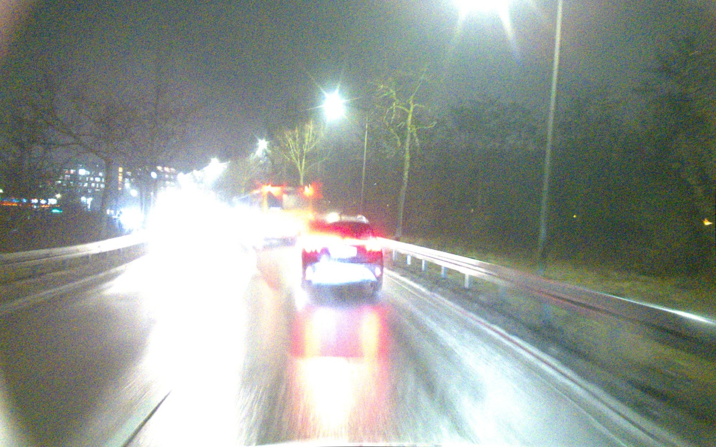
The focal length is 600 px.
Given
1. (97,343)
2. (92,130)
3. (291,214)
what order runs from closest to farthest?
(97,343), (92,130), (291,214)

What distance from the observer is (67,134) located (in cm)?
1972

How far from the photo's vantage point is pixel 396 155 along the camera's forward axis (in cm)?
2370

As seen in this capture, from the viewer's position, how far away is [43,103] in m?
19.7

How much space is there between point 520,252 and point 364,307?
2053cm

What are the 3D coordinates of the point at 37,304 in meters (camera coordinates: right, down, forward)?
(-5.94, 1.47, 10.97)

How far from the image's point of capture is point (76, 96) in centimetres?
1919

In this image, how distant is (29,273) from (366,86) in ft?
42.3

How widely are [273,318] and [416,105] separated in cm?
1530

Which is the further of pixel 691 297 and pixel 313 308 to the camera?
pixel 691 297

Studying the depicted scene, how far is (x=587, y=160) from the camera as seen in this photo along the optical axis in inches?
1387

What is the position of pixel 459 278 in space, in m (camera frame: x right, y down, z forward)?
(2.40, 1.40, 15.08)

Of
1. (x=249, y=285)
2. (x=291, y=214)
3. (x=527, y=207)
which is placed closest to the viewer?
(x=249, y=285)

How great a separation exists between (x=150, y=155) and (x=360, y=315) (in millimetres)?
24010

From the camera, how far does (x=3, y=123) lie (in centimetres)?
3075

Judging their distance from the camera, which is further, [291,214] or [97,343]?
[291,214]

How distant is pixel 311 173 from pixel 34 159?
66.2 ft

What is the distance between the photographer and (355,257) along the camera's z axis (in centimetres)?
1148

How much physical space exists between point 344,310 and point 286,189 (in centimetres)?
1996

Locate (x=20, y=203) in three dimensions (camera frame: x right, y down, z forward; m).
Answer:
(-12.63, -0.59, 22.17)

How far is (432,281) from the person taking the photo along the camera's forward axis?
13.8m

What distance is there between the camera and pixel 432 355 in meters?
7.02

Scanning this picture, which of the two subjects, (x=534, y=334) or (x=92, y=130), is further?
(x=92, y=130)
